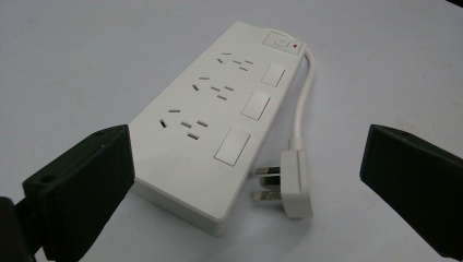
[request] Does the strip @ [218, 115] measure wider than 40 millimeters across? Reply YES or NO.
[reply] YES
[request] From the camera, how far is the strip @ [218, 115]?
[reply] 17.4 centimeters or so.
